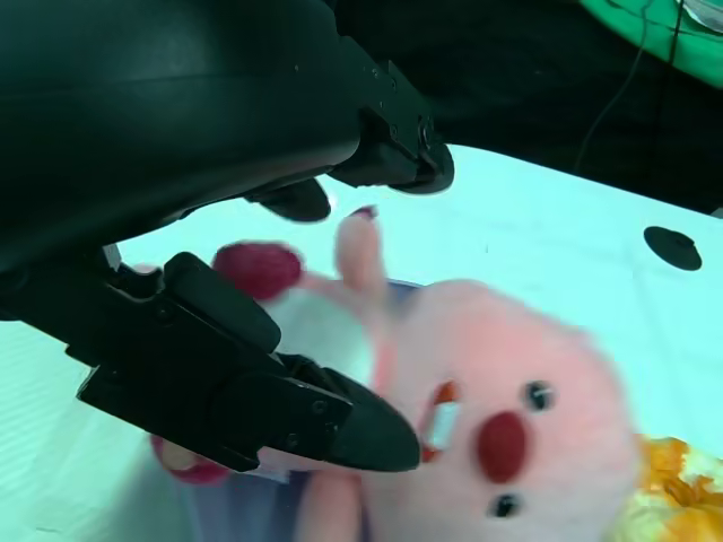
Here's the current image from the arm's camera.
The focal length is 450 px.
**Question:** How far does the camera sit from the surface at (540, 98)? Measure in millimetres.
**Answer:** About 668 millimetres

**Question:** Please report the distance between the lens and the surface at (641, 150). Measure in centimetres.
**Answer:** About 67.8 centimetres

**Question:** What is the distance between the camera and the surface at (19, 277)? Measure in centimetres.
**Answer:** About 7.0 centimetres

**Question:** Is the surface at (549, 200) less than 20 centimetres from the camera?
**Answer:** Nope

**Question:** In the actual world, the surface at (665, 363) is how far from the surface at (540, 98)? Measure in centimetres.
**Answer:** About 47.7 centimetres

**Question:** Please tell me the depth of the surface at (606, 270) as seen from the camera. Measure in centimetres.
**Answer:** About 37.6 centimetres

